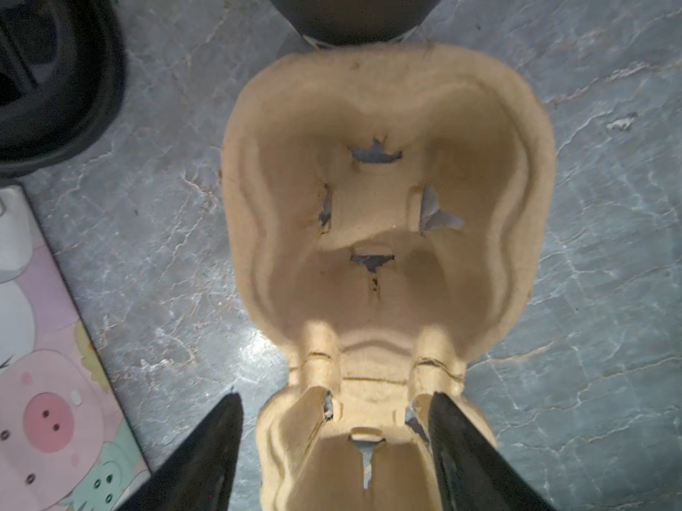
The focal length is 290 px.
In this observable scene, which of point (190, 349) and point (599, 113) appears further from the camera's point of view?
point (190, 349)

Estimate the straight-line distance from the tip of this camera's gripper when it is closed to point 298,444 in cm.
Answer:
7.0

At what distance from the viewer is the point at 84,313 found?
0.166 m

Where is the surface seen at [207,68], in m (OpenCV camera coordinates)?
(-0.060, -0.078, 0.124)

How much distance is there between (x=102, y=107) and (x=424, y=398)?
0.175m

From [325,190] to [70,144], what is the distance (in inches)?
4.28

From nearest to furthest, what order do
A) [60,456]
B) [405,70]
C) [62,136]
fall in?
[405,70], [62,136], [60,456]

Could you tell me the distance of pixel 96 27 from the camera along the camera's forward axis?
4.37 inches

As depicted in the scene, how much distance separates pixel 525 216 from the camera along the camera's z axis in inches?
3.50

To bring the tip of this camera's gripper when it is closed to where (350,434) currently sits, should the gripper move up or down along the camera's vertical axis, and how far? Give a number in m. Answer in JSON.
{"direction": "down", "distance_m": 0.053}

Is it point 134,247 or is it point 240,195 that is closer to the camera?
point 240,195

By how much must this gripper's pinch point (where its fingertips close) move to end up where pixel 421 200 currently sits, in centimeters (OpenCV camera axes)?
(3.9, -7.2, 3.4)

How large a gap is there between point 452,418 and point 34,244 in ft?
0.676

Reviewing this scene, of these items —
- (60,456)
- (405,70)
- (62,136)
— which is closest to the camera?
(405,70)

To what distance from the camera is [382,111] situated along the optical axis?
0.090 metres

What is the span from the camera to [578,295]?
147 mm

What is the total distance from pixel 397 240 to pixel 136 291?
5.76 inches

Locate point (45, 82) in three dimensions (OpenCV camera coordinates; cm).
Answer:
(-10.7, -5.8, 9.9)

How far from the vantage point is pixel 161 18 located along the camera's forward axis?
0.390ft

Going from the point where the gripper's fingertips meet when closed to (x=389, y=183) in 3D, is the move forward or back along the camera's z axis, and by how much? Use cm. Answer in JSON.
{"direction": "forward", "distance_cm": 3.2}

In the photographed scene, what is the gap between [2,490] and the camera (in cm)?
12.0

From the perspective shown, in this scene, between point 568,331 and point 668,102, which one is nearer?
point 668,102

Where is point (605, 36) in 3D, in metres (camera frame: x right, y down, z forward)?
(0.104, -0.081, 0.115)

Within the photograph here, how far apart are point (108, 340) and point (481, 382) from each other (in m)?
0.221

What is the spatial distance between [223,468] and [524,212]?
11.4cm

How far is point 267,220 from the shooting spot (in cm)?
10.2

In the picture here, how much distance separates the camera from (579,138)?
0.413ft
